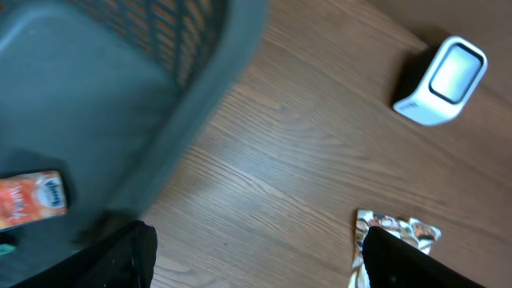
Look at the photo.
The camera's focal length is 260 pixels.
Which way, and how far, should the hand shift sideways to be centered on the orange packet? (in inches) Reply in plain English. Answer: 9.6 in left or so.
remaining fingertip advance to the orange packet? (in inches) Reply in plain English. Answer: About 6.1 in, forward only.
